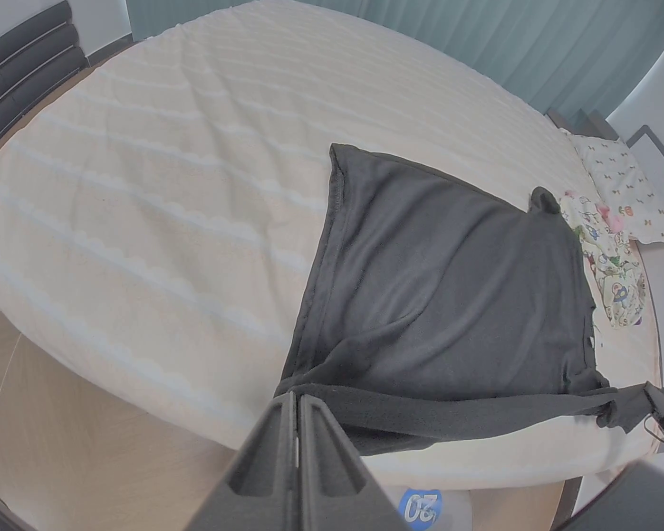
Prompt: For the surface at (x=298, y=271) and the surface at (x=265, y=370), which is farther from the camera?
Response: surface at (x=298, y=271)

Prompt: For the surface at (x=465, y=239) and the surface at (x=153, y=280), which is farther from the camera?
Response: surface at (x=465, y=239)

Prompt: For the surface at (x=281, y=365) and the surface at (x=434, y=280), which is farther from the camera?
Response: surface at (x=434, y=280)

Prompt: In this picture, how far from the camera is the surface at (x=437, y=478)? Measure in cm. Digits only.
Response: 19.0

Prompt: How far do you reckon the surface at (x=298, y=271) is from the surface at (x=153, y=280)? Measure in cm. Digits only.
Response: 13.8

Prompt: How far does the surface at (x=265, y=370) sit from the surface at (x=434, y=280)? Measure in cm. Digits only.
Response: 20.1

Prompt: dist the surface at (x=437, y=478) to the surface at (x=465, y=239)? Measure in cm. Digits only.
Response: 28.8

